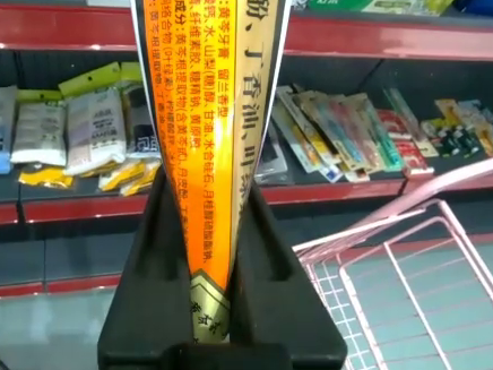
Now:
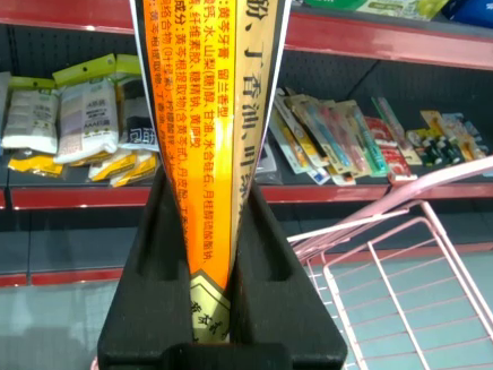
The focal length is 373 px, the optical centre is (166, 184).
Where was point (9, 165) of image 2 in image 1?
[20, 179]
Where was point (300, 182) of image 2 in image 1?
[312, 181]
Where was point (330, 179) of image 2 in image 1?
[343, 176]
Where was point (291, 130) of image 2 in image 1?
[300, 128]
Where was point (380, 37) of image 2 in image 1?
[387, 36]
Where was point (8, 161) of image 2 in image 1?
[19, 175]
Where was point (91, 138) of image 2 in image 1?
[99, 149]
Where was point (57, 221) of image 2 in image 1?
[70, 228]
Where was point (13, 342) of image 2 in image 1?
[33, 349]
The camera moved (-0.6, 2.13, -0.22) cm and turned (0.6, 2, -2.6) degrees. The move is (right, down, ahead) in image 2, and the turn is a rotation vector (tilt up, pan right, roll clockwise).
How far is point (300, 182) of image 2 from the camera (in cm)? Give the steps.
Same point in image 1: (312, 181)
Lens distortion: small
Without the rotation = (312, 181) rotated by (-0.6, -2, 2.6) degrees = (297, 191)
Shift in y = 191 - 182 = 9 px, too small to triangulate
Depth ≈ 81.8 cm
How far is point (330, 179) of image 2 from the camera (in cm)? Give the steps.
Same point in image 1: (343, 176)
Lens distortion: small
Without the rotation = (343, 176) rotated by (-0.6, -2, 2.6) degrees = (327, 188)
Shift in y = 188 - 179 = 9 px, too small to triangulate
Depth ≈ 84.6 cm
